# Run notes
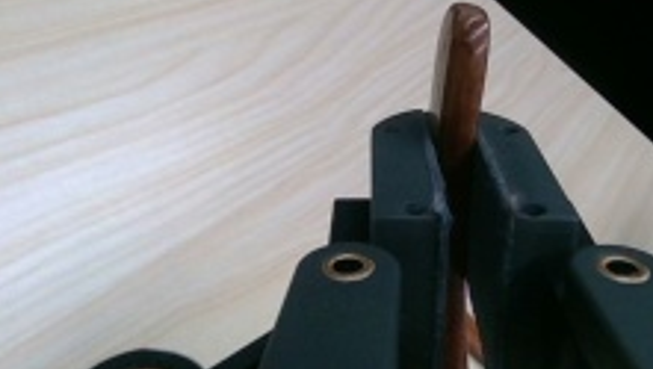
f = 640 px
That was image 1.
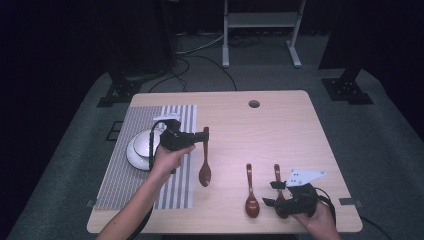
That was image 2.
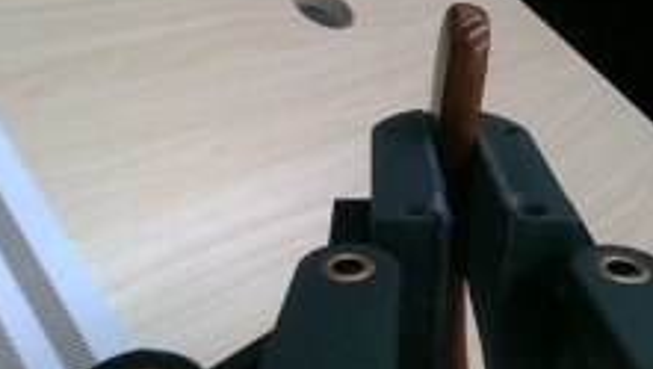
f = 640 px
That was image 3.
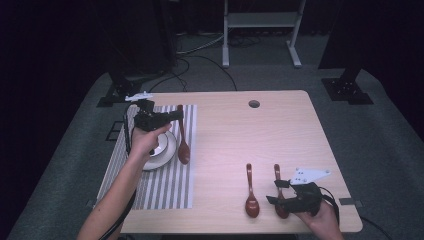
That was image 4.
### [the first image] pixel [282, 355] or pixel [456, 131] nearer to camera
pixel [282, 355]

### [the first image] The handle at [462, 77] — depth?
about 0.092 meters

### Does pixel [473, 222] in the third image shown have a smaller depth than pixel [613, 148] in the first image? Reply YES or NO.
YES

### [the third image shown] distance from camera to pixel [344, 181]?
about 0.383 meters

